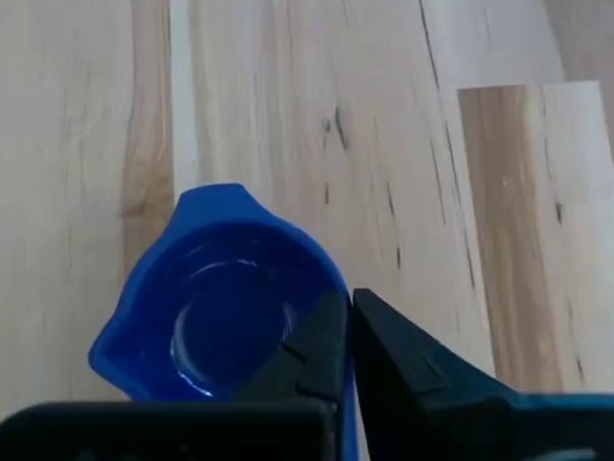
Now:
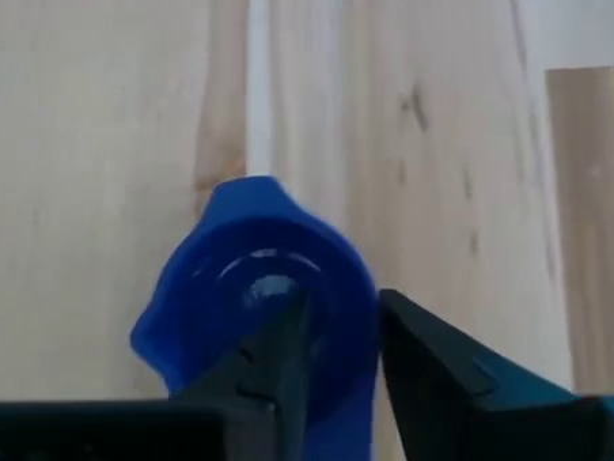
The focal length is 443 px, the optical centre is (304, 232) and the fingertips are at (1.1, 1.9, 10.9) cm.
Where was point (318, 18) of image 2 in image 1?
[241, 41]
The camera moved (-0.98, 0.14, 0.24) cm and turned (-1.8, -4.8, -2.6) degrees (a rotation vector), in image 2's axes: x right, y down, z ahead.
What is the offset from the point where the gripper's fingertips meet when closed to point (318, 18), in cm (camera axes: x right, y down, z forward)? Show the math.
Same point in image 1: (241, 41)
Lens distortion: small
Without the rotation = (241, 41) rotated by (1.8, 4.8, 2.6) degrees = (287, 24)
Disparity in x = 287 - 318 = -31 px
Pixels from centre = 287 - 304 = -17 px
Depth = (focal length · move right - pixels from centre · move ahead) / disparity = (443 · (-0.98) - (-17) · 0.24) / (-31) = (-434.14 - (-4.08)) / (-31) = -430.06 / (-31) = 13.9 cm
Right of the camera = (x - centre x) · depth / focal length = (318 - 304) · 13.9 / 443 = 0.4 cm
Down from the camera = (y - centre y) · depth / focal length = (18 - 232) · 13.9 / 443 = -6.7 cm
From the fingertips = (right, down, depth) - fingertips = (0.4, -6.7, 13.9) - (1.1, 1.9, 10.9) = (-0.7, -8.6, 3.0) cm
Between the fingers? no
